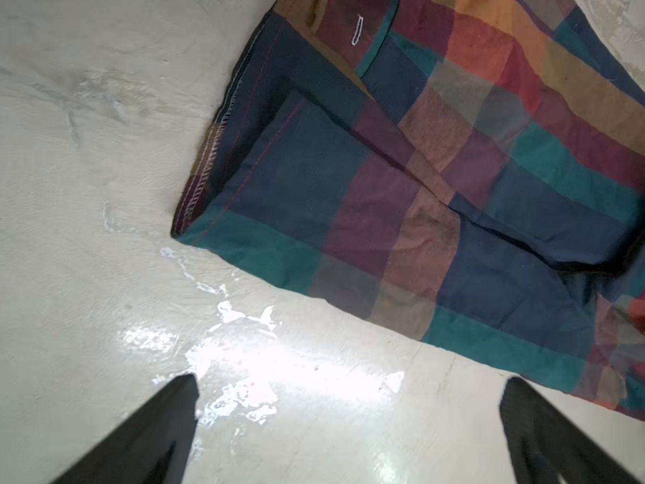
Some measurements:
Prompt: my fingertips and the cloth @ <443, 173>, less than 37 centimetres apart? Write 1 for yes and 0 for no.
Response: 1

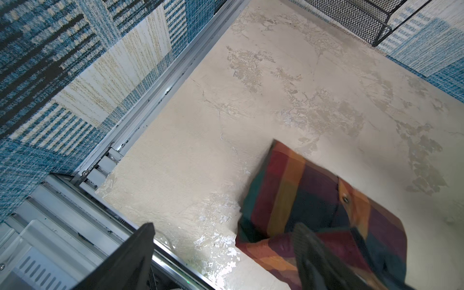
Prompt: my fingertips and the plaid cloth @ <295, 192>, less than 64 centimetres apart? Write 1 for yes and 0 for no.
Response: 1

